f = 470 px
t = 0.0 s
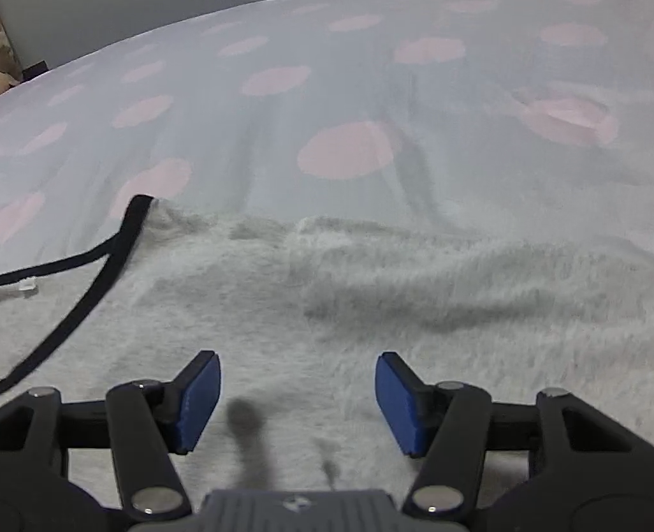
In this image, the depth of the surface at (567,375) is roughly 0.153 m.
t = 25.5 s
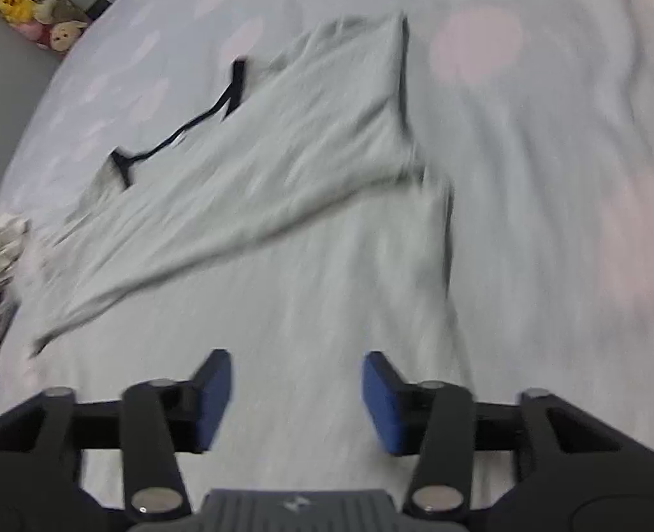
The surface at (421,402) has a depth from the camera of 0.096 m.
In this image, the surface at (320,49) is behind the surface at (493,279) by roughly 0.140 m.
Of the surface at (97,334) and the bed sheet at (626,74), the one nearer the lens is the bed sheet at (626,74).
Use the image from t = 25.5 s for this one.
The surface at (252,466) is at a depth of 0.245 m.
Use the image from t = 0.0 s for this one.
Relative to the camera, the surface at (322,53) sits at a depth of 0.465 m.
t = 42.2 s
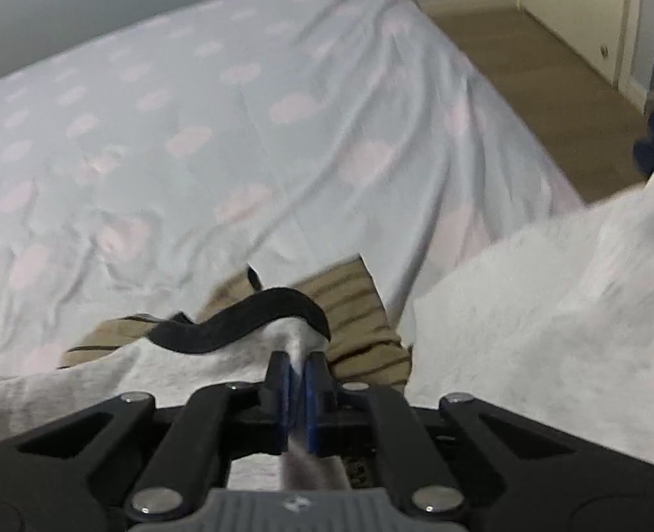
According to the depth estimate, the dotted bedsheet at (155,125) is 0.680 m from the camera.
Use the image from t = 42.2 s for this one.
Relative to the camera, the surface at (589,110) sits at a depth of 1.358 m.
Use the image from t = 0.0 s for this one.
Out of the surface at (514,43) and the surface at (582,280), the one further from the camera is the surface at (514,43).
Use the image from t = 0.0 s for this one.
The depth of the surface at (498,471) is 0.121 m.
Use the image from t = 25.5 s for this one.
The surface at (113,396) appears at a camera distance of 0.338 m.
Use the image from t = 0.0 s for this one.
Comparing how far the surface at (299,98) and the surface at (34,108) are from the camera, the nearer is the surface at (299,98).
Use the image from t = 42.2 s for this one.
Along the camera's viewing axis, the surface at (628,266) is 0.155 m out.
